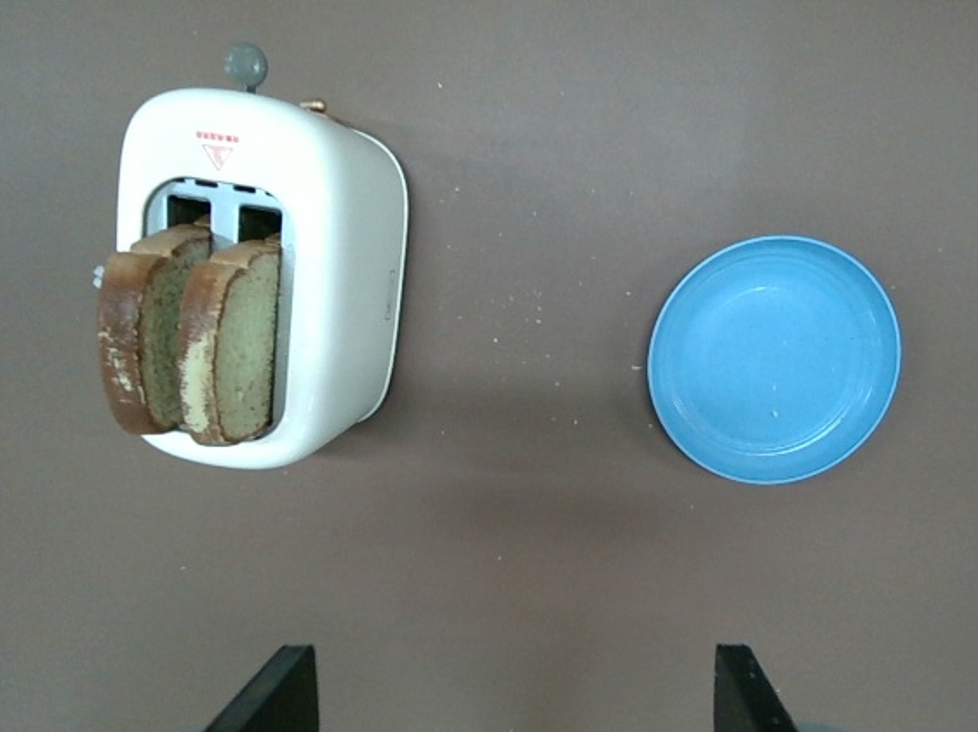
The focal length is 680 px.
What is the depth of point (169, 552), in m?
0.606
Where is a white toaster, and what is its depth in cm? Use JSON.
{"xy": [348, 275], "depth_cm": 41.0}
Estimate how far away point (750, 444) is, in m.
0.560
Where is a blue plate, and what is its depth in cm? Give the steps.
Location: (777, 360)
Opposite edges: (646, 360), (900, 360)
Apparent size = 900 - 646 = 254 px
Real size: about 20.0 cm
Distance = focal length * real size / apparent size = 680 * 20.0 / 254 = 53.5 cm
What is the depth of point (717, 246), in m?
0.532
